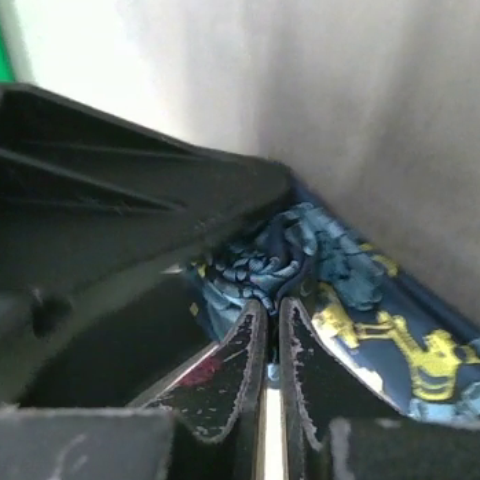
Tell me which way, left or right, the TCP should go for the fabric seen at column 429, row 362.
The fabric? right.
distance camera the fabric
About 13.3 cm from the camera.
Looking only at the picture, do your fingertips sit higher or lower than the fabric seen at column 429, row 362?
In the picture, the fingertips appear higher than the fabric seen at column 429, row 362.
